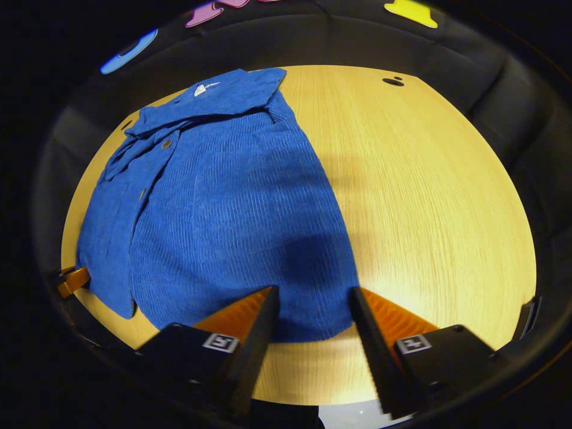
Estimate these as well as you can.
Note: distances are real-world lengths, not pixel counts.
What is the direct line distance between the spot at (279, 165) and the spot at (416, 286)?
182 mm
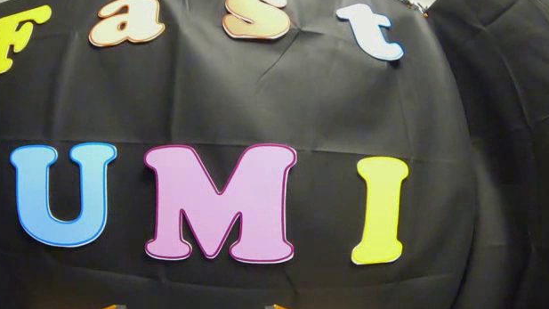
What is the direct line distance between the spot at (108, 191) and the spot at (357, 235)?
643 mm
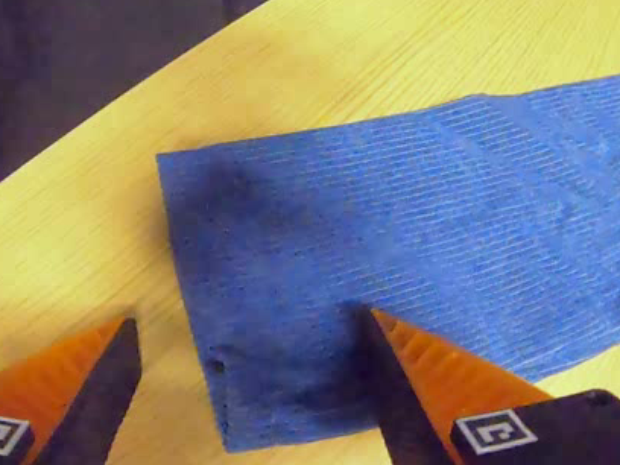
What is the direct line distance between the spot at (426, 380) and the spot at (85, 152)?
166 mm
